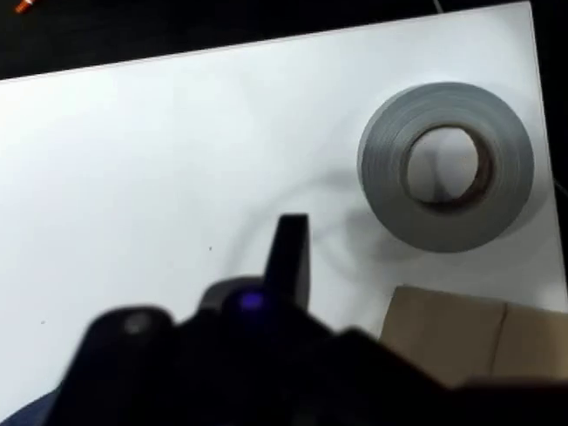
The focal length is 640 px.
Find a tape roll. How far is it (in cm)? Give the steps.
Location: (445, 227)
Opposite edges: (358, 167), (533, 167)
Size in pixels = 533 − 358 = 175 px
Actual size ≈ 15.5 cm
Distance from the camera = focal length × actual size ÷ size in pixels = 640 × 15.5 ÷ 175 = 56.7 cm
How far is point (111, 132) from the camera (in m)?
0.547
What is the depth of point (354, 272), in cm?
59.0
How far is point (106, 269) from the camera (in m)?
0.562
